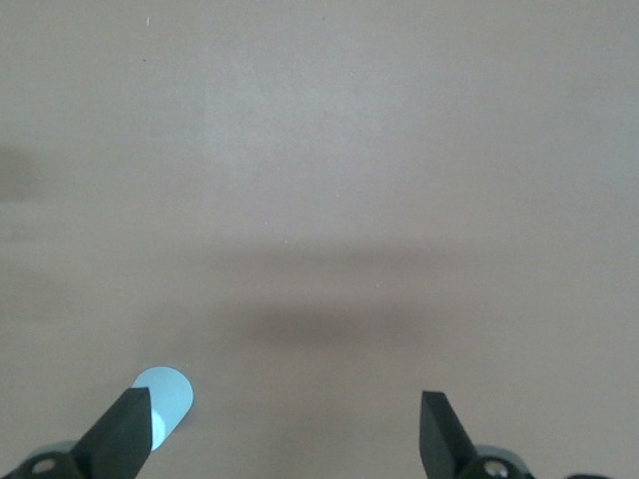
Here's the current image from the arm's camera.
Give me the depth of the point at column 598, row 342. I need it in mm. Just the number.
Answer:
578
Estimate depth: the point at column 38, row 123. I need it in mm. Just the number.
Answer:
518
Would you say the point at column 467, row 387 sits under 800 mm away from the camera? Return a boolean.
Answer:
True
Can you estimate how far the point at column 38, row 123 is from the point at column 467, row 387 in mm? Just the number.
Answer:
607
